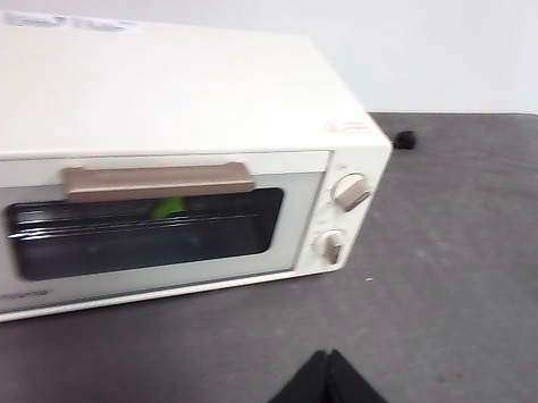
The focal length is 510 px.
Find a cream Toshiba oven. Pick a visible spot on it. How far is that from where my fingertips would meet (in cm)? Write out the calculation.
Where the fingertips would meet: pixel (330, 387), depth: about 12.3 cm
Cream Toshiba oven: pixel (142, 160), depth: about 37.8 cm
Ahead = object depth - fingertip depth = 37.8 - 12.3 = 25.5 cm
Right of the fingertips: about -13.6 cm
Down from the fingertips: about -10.5 cm
Distance = sqrt(ahead^2 + right^2 + down^2) = sqrt(25.5^2 + (-13.6)^2 + (-10.5)^2) = 30.7 cm
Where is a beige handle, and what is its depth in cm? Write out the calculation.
Location: (86, 184)
Edges: (65, 185), (252, 179)
Span in pixels = sqrt((252 - 65)^2 + (185 - 179)^2) = 187 px
Actual span: about 13.2 cm
Depth = focal length * actual span / span in pixels = 510 * 13.2 / 187 = 36.0 cm
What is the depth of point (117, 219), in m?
0.449
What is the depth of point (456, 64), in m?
0.956
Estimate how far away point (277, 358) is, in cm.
53.1
